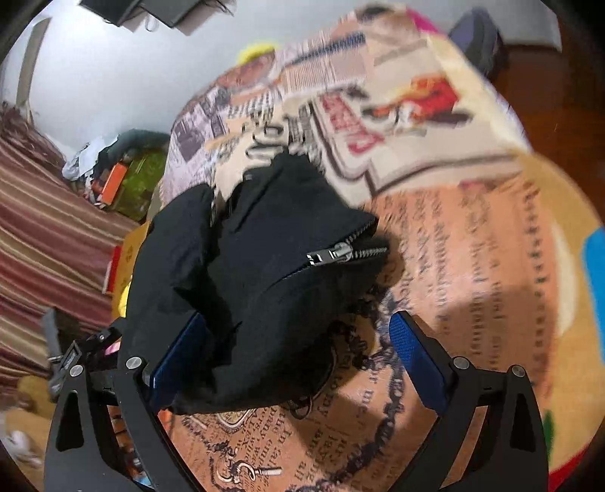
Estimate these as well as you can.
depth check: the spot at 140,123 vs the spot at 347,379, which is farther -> the spot at 140,123
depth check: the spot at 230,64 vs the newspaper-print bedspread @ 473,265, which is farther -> the spot at 230,64
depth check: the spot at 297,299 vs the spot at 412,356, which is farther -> the spot at 297,299
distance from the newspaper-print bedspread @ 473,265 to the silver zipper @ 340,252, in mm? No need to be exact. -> approximately 74 millimeters
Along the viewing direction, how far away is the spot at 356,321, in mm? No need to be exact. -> approximately 126 millimeters
